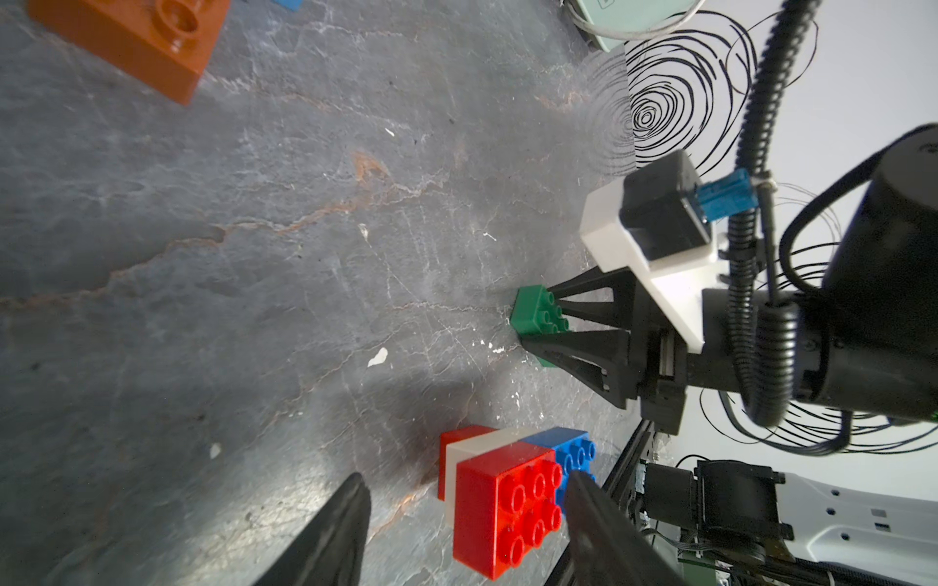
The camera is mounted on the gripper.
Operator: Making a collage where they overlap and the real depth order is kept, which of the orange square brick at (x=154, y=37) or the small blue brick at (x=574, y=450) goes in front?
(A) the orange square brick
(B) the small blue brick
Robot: A
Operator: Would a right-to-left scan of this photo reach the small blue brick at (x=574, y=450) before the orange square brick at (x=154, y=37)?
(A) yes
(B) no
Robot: A
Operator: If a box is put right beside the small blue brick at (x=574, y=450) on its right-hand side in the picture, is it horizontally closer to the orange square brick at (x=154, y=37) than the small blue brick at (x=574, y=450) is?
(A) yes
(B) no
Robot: B
